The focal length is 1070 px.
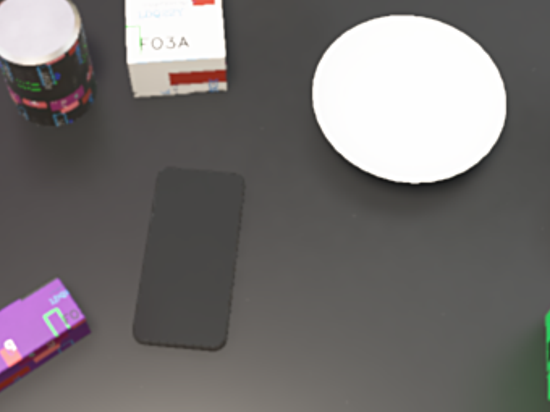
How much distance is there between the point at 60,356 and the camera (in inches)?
33.61

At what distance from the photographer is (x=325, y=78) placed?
93.1 cm

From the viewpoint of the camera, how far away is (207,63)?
0.914 meters

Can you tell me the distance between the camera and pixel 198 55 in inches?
35.63

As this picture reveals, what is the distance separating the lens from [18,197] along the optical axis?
2.987 feet
